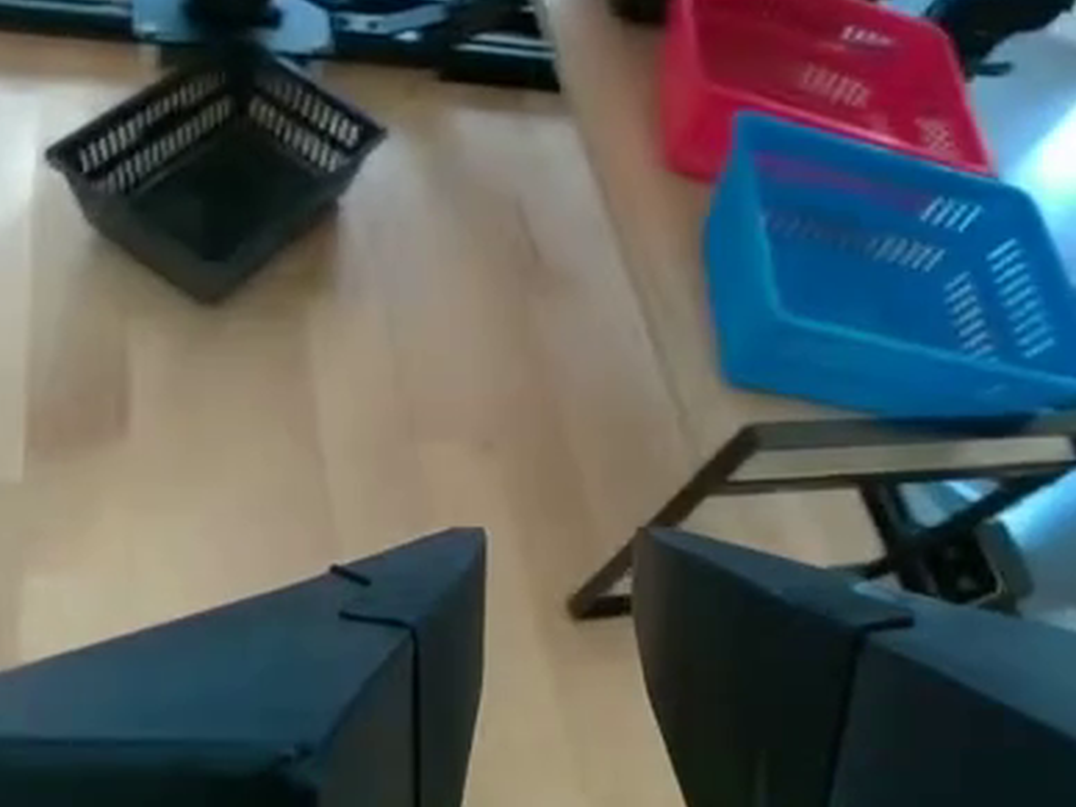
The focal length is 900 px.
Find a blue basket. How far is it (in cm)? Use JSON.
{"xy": [899, 309], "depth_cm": 43.2}
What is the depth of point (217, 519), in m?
0.44
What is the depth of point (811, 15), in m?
0.48
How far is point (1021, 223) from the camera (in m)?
0.40
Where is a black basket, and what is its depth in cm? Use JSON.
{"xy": [214, 165], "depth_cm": 55.7}
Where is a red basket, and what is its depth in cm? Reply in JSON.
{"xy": [800, 54], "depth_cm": 49.2}
